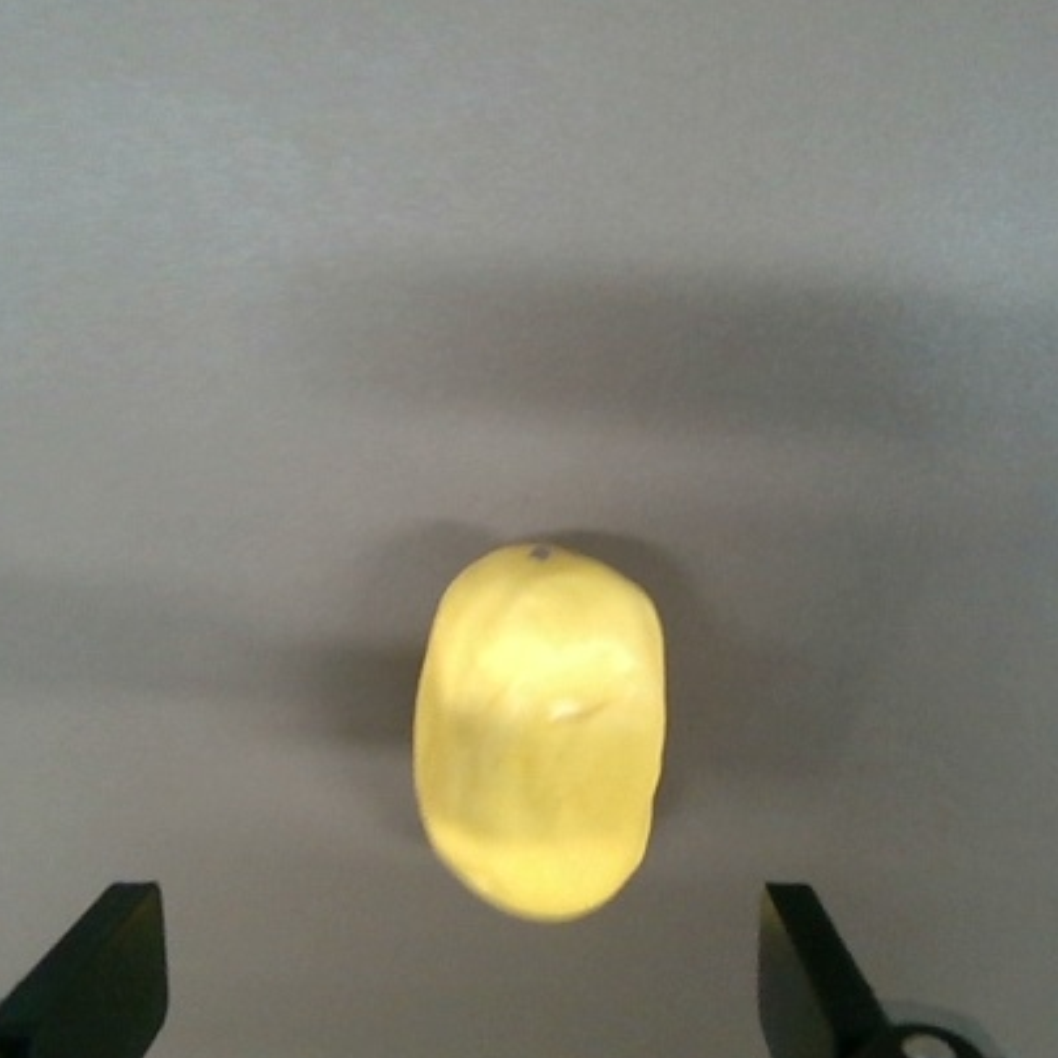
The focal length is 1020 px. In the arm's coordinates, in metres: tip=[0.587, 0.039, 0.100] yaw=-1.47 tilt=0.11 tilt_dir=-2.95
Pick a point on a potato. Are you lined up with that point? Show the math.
Potato: pixel (539, 727)
Where the gripper would land: (476, 810)
Error right in the image ≈ 0.014 m
Error up in the image ≈ 0.020 m
Image right, in the arm's axes = (cos(yaw), sin(yaw)) = (cos(-1.47), sin(-1.47)) = (0.101, -0.995)
Image up, in the arm's axes = (-sin(yaw), cos(yaw)) = (0.995, 0.101)
Move = error right × image right + error up × image up = 0.014 × (0.101, -0.995) + 0.020 × (0.995, 0.101) = (0.021, -0.012) m
Target = tip + move = (0.587, 0.039) + (0.021, -0.012) = (0.608, 0.027) m
Distance to move = √(0.021² + (-0.012)²) = 0.024 m
Lined up (within 0.02 m)? 0.024 ≥ 0.02, so no
